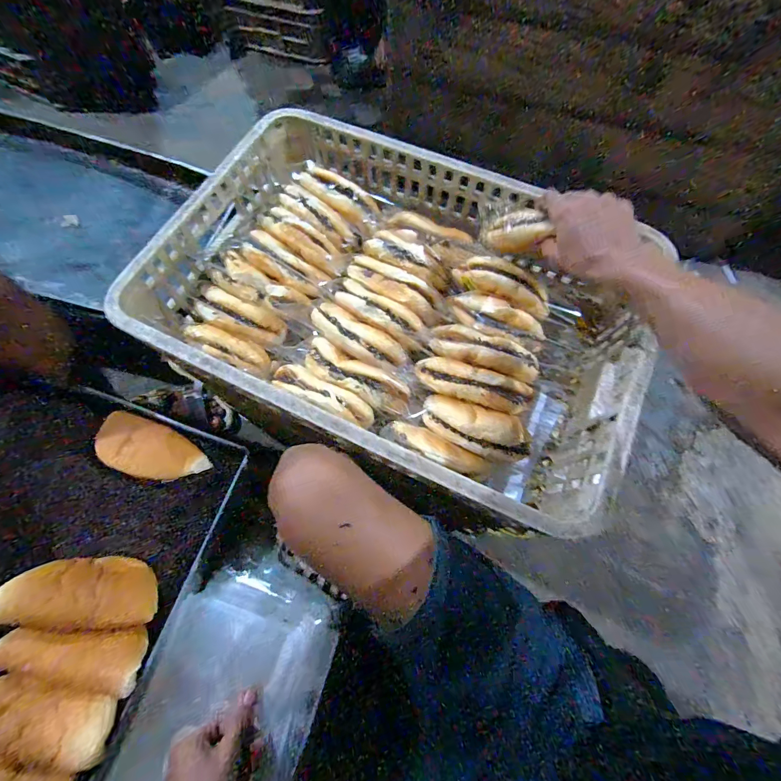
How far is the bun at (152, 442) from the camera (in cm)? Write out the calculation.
Edges: (99, 428), (210, 469)
Physical size ~ 15.8 cm
Size in pixels = sqrt((210 - 99)**2 + (469 - 428)**2) = 118 px
Focal length ~ 370 px
Depth = focal length * physical size / size in pixels = 370 * 15.8 / 118 = 49.5 cm
